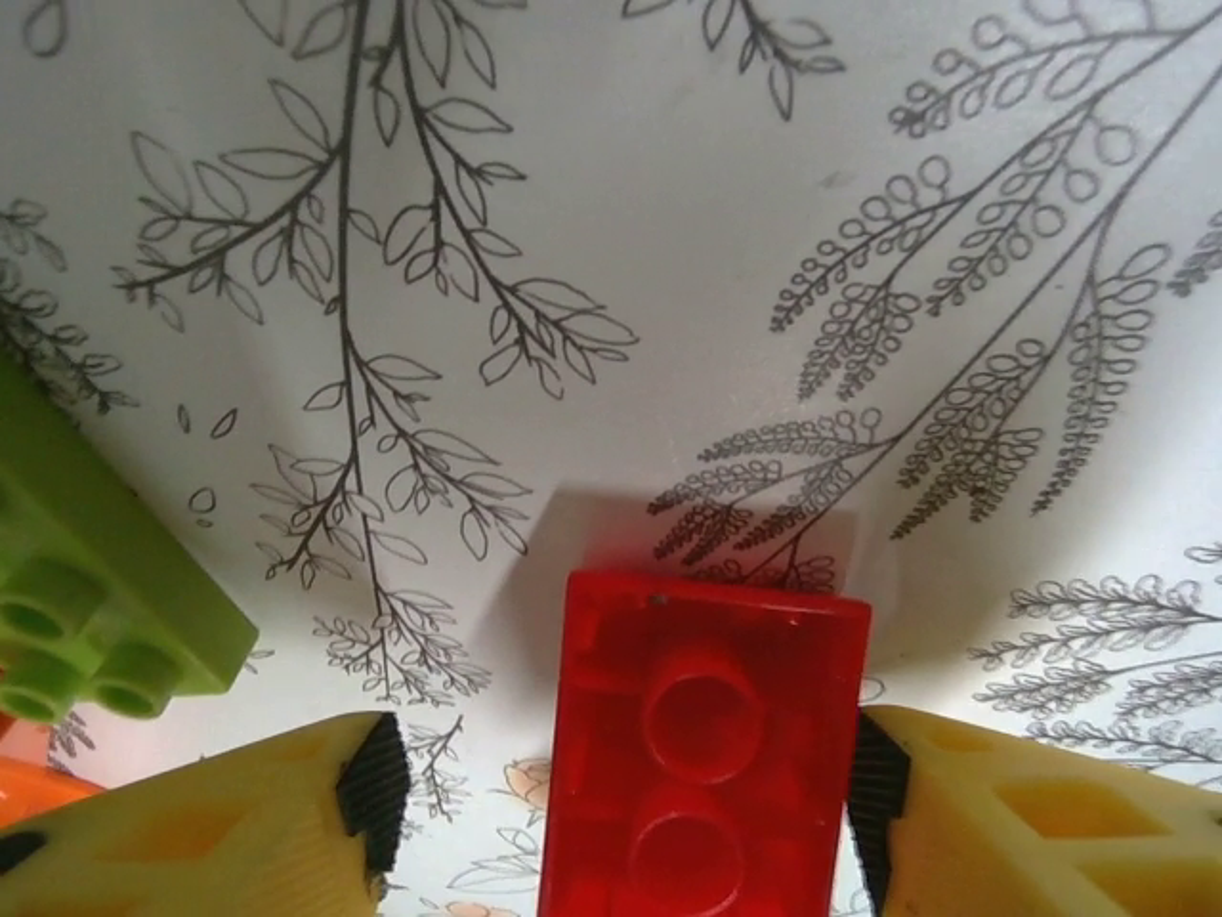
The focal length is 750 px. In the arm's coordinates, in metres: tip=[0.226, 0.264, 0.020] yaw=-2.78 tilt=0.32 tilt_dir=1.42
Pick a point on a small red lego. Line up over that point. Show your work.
Small red lego: pixel (695, 746)
Spot straight below the gripper: (626, 742)
Offset right in the picture ~ 0.008 m
Offset up in the picture ~ 0.014 m
Picture right, in the arm's axes = (cos(yaw), sin(yaw)) = (cos(-2.78), sin(-2.78)) = (-0.935, -0.354)
Picture up, in the arm's axes = (-sin(yaw), cos(yaw)) = (0.354, -0.935)
Move = offset right * picture right + offset up * picture up = 0.008 * (-0.935, -0.354) + 0.014 * (0.354, -0.935) = (-0.003, -0.016) m
Target = tip + move = (0.226, 0.264) + (-0.003, -0.016) = (0.223, 0.248) m
Distance to move = sqrt((-0.003)**2 + (-0.016)**2) = 0.016 m
Lined up to begin with (within 0.02 m)? 0.016 < 0.02, so yes
